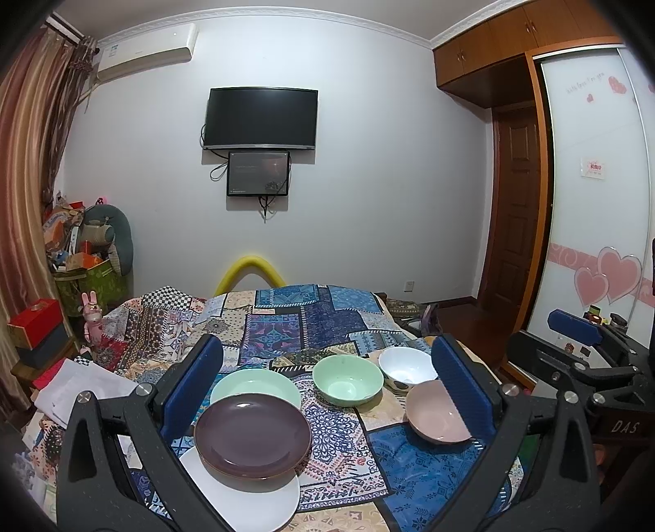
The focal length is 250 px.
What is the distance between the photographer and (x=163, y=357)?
0.739m

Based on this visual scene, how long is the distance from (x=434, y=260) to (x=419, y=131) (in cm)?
110.7

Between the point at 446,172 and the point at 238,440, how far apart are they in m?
2.213

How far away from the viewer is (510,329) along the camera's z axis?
1738 millimetres

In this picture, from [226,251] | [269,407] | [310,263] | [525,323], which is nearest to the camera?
[269,407]

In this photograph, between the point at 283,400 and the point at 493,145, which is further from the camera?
the point at 493,145

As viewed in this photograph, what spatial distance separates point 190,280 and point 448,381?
1802 mm

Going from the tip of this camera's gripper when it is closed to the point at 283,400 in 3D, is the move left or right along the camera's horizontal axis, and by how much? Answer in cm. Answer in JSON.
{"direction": "left", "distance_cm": 8.2}

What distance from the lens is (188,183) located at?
1.412 metres

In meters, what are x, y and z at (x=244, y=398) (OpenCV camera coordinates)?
(-0.158, 0.250, 0.403)

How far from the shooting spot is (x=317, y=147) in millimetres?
1576

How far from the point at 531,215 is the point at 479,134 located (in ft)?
3.085

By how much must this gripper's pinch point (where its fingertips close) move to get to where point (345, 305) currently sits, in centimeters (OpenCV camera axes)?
(6.3, 11.8, 81.4)

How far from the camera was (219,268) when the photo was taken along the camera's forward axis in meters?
1.612

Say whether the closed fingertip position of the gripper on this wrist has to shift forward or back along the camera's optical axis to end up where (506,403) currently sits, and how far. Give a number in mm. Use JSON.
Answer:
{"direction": "back", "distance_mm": 74}

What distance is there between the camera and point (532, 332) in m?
1.065

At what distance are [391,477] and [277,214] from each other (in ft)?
5.146

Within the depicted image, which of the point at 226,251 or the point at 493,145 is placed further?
the point at 493,145

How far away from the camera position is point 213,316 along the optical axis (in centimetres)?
86.1

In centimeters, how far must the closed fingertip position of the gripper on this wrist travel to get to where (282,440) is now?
33.6

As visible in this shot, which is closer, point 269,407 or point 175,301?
point 269,407

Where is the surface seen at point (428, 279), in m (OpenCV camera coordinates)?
(0.887, 0.129, 2.108)

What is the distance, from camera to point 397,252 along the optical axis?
1.942 meters

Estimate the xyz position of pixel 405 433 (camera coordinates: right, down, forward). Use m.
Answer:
(0.136, 0.298, 0.356)

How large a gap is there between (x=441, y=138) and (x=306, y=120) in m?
1.158

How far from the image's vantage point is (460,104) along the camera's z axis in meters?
1.743

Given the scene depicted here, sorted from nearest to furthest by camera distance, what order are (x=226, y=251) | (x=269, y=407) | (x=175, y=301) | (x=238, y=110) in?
(x=269, y=407) < (x=175, y=301) < (x=238, y=110) < (x=226, y=251)
